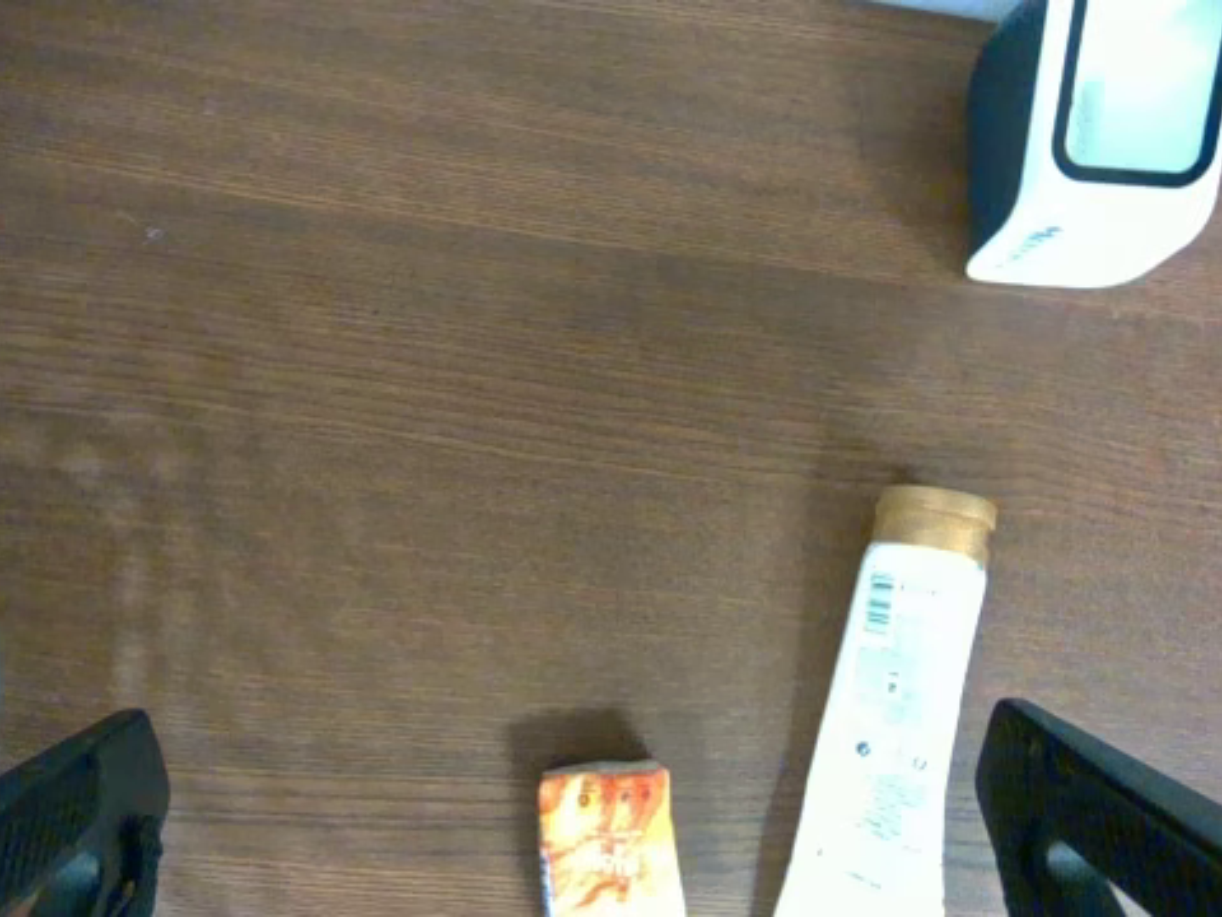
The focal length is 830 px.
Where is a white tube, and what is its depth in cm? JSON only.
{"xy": [866, 854], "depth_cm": 34.2}
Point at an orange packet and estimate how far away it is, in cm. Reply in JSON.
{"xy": [612, 877], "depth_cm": 32.6}
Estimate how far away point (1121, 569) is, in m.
0.394
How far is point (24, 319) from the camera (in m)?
0.359
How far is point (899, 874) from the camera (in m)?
0.341
